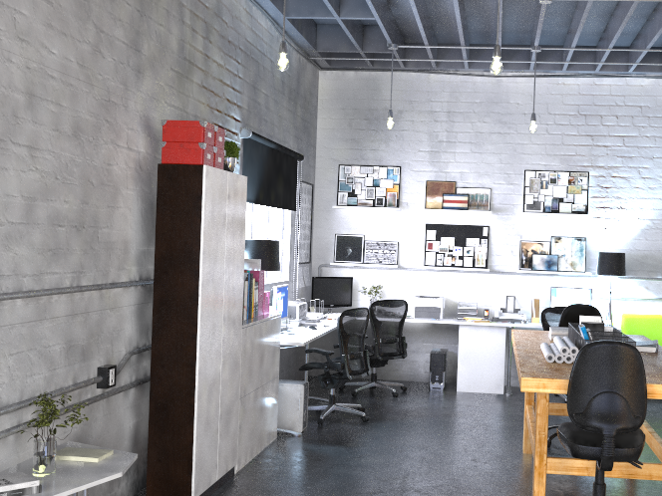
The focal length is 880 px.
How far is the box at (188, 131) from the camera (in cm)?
529.8
